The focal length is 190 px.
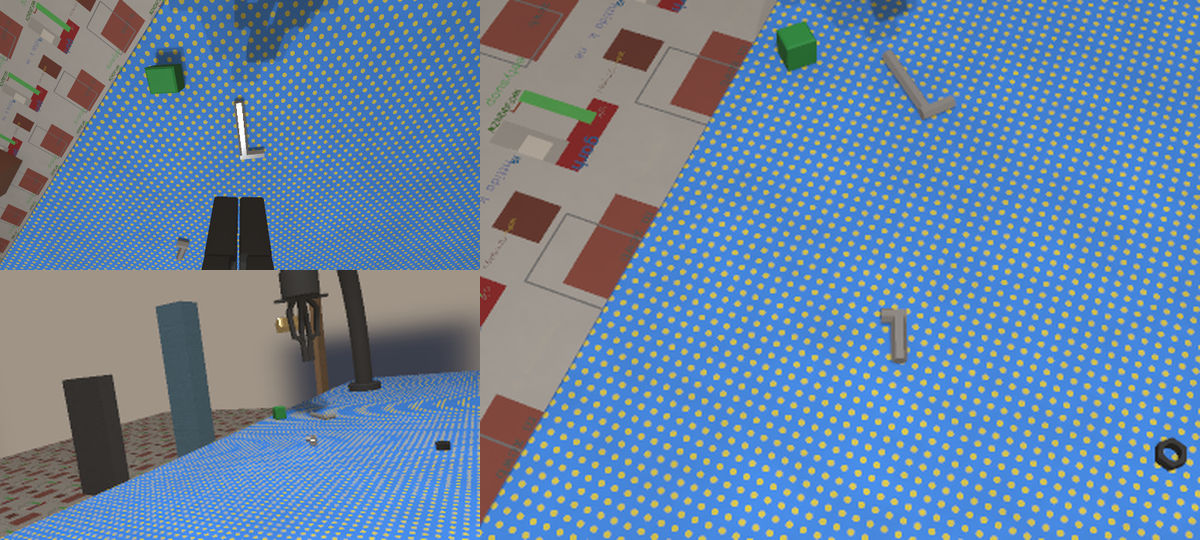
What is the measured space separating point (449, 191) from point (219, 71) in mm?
319

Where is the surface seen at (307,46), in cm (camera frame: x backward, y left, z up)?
(-16.6, -5.9, 7.7)

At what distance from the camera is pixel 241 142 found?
0.195 meters

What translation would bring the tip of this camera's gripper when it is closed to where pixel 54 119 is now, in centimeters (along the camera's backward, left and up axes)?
(-84.3, 90.4, 10.9)

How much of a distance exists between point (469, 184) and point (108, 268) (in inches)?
19.95

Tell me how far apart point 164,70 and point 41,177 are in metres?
1.436

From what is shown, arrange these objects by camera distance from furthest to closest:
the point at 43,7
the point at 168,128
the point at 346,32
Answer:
the point at 43,7 > the point at 168,128 > the point at 346,32

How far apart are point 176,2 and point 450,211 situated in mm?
405

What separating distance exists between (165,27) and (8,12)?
3.607 ft

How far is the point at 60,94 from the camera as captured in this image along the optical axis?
88.1 centimetres

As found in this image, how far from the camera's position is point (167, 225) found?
10.00 inches

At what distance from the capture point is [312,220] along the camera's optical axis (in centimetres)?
25.7

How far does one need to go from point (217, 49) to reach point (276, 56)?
0.052 m

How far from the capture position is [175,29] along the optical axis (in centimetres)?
15.8

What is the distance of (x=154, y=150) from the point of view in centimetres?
20.6

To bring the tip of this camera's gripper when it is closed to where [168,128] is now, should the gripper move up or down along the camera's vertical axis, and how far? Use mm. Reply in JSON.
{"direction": "up", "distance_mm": 40}

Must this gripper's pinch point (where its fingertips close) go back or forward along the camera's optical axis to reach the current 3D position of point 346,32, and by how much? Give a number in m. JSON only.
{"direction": "forward", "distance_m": 0.072}

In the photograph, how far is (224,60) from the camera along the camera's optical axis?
16.9 centimetres

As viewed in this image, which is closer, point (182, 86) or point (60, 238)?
point (182, 86)

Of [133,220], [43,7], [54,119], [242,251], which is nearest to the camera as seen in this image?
[242,251]

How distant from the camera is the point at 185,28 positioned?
158mm

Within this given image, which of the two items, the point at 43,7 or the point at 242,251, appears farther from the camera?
the point at 43,7

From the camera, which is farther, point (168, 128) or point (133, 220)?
point (133, 220)

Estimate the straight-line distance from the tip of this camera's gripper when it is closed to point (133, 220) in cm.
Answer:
22.6

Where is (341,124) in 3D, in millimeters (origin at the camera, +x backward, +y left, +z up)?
(-198, -105, 11)

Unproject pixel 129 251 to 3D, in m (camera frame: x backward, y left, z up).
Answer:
(-0.274, 0.159, -0.167)

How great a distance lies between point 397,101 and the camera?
0.620ft
